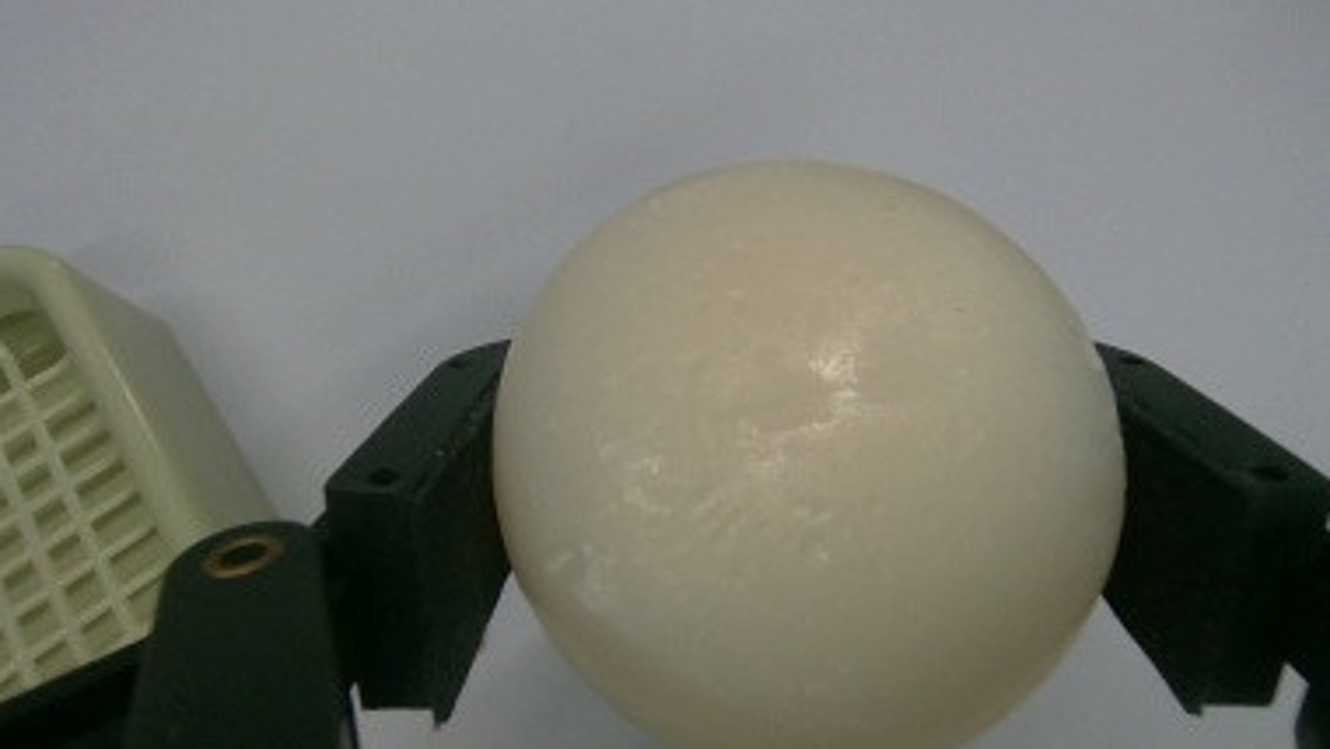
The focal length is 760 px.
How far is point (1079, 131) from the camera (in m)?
0.215
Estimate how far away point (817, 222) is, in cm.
7.7
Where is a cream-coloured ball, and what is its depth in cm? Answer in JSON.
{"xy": [813, 456], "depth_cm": 6.6}
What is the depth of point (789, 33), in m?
0.236
